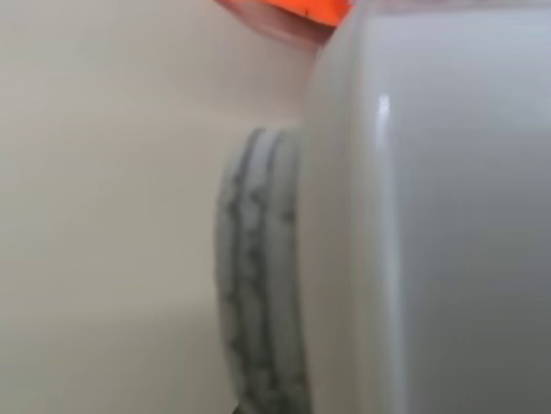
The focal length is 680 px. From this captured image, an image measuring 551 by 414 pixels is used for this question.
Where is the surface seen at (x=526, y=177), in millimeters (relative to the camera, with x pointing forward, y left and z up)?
(45, -17, 2)

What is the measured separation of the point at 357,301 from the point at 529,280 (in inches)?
0.47

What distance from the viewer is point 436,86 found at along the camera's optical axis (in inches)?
1.99

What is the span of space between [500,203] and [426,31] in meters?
0.018

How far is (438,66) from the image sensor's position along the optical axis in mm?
52

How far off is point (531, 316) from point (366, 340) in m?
0.012

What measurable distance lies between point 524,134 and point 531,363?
0.053ft

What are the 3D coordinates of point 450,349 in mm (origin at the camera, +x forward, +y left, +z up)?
(46, -12, -10)

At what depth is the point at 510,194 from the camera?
0.045m

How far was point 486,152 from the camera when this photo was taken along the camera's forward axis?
0.153 ft

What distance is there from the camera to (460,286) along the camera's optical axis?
0.149 feet

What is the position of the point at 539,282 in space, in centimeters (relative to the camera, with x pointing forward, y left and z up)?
(4.3, -1.8, -0.5)

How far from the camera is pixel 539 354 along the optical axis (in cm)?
4.4

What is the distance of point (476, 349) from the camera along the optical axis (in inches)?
1.77

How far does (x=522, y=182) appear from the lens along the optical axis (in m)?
0.045

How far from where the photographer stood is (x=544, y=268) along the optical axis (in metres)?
0.043
